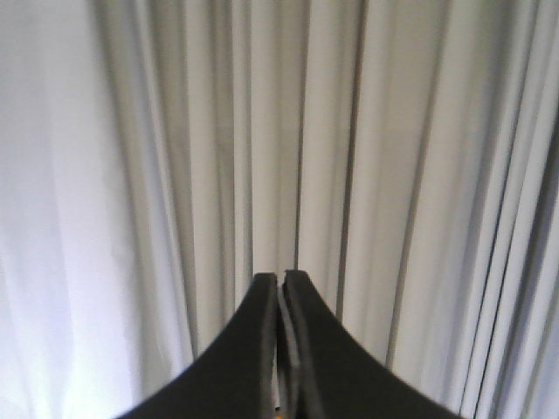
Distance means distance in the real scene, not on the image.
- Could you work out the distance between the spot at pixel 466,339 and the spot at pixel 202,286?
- Straight line: 62.6 cm.
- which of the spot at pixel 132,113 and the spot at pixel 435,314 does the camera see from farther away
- The spot at pixel 435,314 is further.
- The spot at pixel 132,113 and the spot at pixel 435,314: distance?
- My estimate is 82.1 cm.
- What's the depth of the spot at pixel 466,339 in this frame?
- Somewhere near 101.0 cm.
